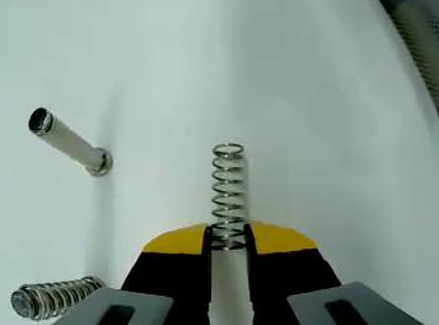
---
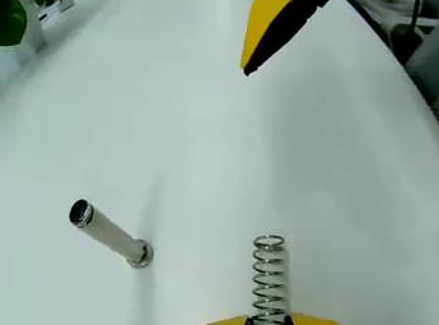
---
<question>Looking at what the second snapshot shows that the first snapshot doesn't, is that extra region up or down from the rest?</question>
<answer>up</answer>
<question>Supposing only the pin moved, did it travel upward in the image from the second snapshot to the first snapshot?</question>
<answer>yes</answer>
